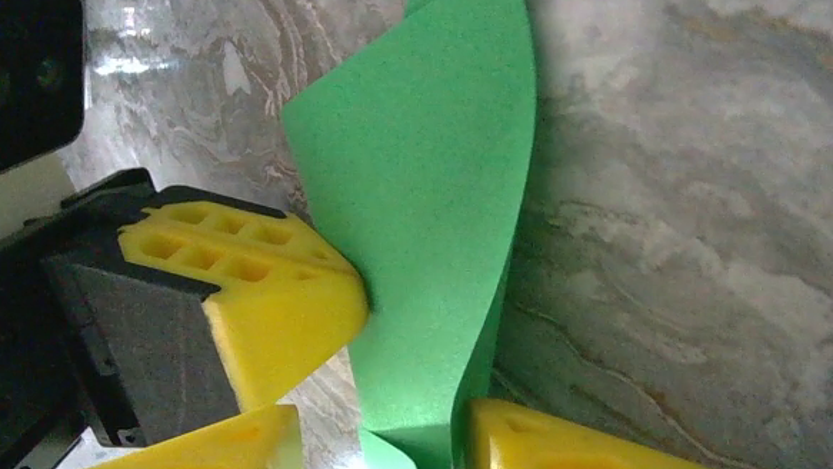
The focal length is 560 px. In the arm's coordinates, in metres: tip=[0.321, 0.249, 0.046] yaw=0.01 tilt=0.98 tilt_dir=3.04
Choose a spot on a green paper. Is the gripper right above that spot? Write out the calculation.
Green paper: at (409, 140)
Spot straight below the gripper: (514, 362)
Offset right in the image ~ -0.028 m
Offset up in the image ~ 0.041 m
Image right, in the arm's axes = (cos(yaw), sin(yaw)) = (cos(0.01), sin(0.01)) = (1.000, 0.010)
Image up, in the arm's axes = (-sin(yaw), cos(yaw)) = (-0.010, 1.000)
Move = offset right * image right + offset up * image up = -0.028 * (1.000, 0.010) + 0.041 * (-0.010, 1.000) = (-0.028, 0.041) m
Goal = tip + move = (0.321, 0.249) + (-0.028, 0.041) = (0.293, 0.290) m
Length of the move = sqrt((-0.028)**2 + 0.041**2) = 0.050 m
Lined up (within 0.02 m)? 0.050 >= 0.02, so no
